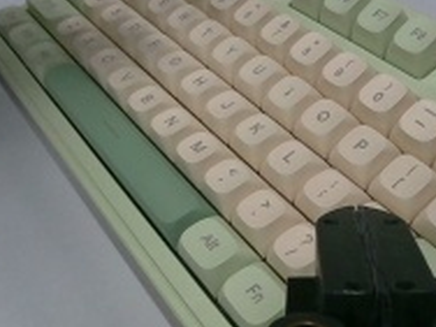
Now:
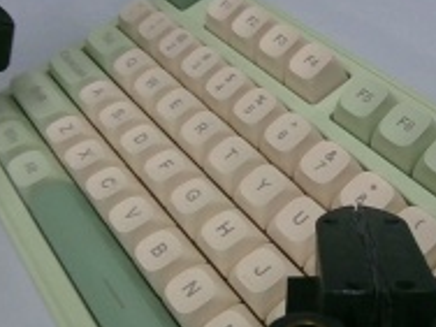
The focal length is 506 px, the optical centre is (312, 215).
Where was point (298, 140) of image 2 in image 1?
[259, 16]
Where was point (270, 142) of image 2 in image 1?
[237, 20]
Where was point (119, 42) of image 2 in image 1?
out of view
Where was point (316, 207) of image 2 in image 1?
[272, 61]
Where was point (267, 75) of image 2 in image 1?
out of view
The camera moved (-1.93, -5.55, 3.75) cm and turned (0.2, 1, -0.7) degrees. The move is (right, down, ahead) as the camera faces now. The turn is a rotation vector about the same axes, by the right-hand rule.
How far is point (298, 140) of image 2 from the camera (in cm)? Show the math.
In image 1: (259, 16)
Lens distortion: small
With the camera's turn undone = (259, 16) rotated by (-0.2, -1, 0.7) degrees = (253, 17)
Shift in y = 17 - 140 = -123 px
Pixels from centre = 17 - 215 = -198 px
Depth = (focal length · move down - pixels from centre · move ahead) / shift = (506 · (-5.55) - (-198) · 3.75) / (-123) = (-2808.3 - (-742.5)) / (-123) = -2065.8 / (-123) = 16.8 cm
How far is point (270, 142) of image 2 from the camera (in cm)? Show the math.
In image 1: (237, 20)
Lens distortion: small
With the camera's turn undone = (237, 20) rotated by (-0.2, -1, 0.7) degrees = (230, 21)
Shift in y = 21 - 142 = -121 px
Pixels from centre = 21 - 215 = -194 px
Depth = (focal length · move down - pixels from centre · move ahead) / shift = (506 · (-5.55) - (-194) · 3.75) / (-121) = (-2808.3 - (-727.5)) / (-121) = -2080.8 / (-121) = 17.2 cm
